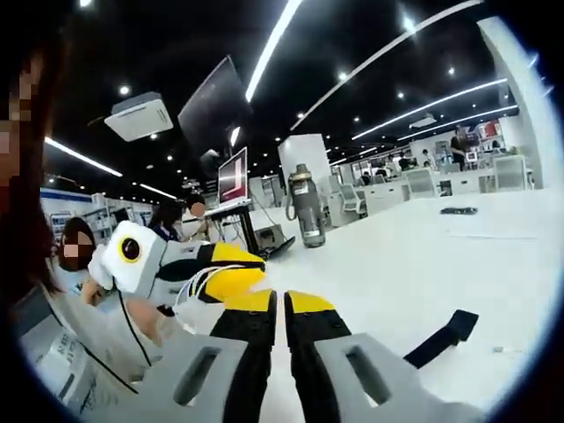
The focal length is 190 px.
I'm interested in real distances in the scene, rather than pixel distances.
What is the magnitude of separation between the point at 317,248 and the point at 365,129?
5.378 metres

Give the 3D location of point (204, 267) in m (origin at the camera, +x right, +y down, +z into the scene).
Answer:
(-0.073, 0.053, 0.160)

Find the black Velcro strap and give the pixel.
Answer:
[443, 337]

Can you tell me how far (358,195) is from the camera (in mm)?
3225

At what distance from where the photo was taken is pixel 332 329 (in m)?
0.068

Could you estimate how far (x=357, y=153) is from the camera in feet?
16.236

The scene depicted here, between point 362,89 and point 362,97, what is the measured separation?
322 mm

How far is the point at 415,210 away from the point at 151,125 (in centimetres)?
334.0

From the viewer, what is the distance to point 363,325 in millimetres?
176

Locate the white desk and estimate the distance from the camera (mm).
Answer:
(413,265), 264 mm

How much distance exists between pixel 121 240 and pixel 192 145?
1.044 meters

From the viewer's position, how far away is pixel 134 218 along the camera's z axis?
4306 mm

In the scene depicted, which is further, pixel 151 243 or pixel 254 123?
pixel 254 123

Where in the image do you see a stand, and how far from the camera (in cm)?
(250, 231), 103.4 cm

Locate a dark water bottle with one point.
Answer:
(308, 207)

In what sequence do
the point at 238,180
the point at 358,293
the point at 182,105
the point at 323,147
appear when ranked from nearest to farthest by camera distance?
1. the point at 358,293
2. the point at 238,180
3. the point at 182,105
4. the point at 323,147

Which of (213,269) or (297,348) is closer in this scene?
(297,348)

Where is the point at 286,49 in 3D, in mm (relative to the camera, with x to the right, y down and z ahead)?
(74, -2165, 1801)

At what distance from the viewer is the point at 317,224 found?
53.9 cm

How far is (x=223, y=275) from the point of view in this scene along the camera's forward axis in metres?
0.142

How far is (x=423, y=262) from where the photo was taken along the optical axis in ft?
0.843
